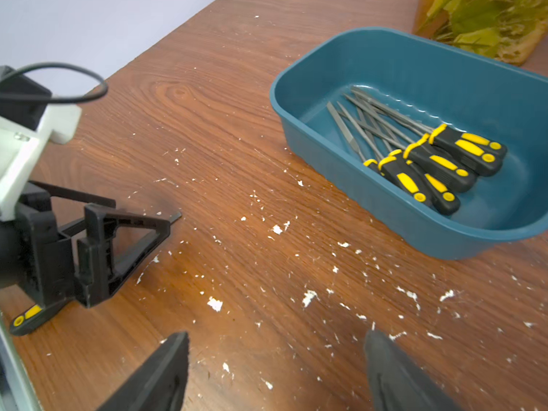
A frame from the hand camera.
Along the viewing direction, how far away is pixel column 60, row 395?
Approximately 19.6 cm

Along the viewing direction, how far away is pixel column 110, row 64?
Approximately 50.8 cm

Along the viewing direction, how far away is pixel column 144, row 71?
Approximately 49.3 cm

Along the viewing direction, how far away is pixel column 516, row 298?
Approximately 19.0 cm

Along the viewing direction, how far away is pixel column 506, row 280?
Approximately 19.7 cm

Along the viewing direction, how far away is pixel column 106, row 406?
Approximately 5.9 cm

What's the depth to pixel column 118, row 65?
Approximately 52.1 cm

